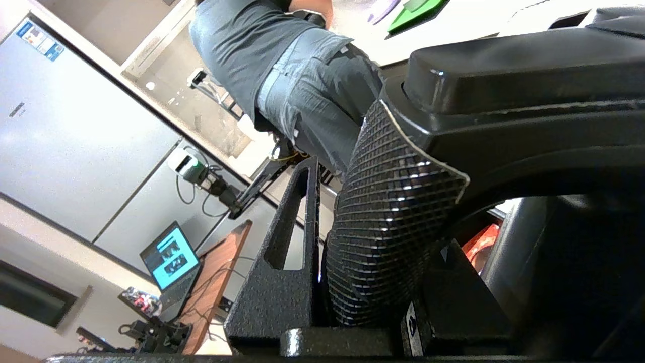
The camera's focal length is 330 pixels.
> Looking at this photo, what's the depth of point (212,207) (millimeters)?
1483
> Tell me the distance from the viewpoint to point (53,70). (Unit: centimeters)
121.8
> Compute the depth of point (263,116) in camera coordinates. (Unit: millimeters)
1011
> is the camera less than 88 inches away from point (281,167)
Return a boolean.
true
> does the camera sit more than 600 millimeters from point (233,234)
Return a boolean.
true
